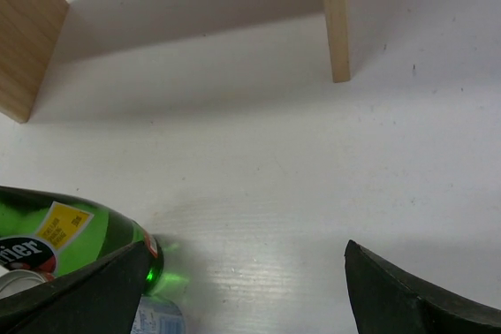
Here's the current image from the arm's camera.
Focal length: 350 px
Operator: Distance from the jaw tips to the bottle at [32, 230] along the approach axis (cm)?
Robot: 3.2
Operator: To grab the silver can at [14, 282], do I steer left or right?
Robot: left
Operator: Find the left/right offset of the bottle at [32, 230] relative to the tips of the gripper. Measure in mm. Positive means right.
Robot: -119
